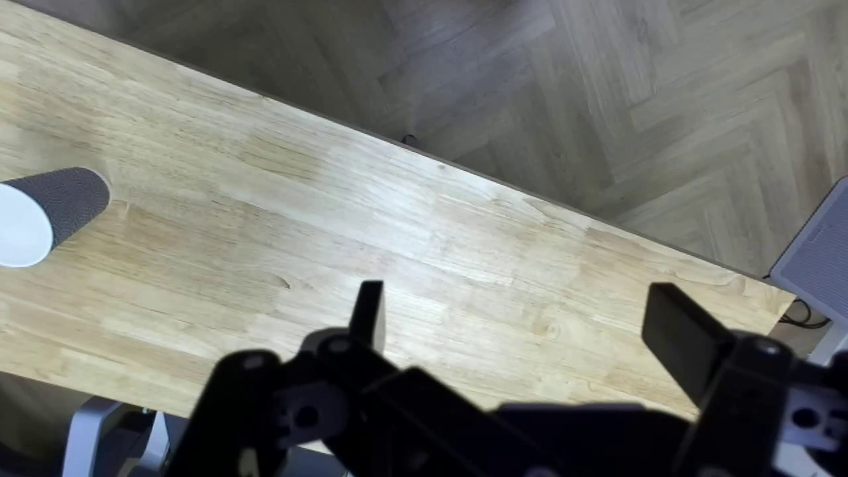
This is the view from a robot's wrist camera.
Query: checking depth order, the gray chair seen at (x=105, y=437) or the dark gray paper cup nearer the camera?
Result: the dark gray paper cup
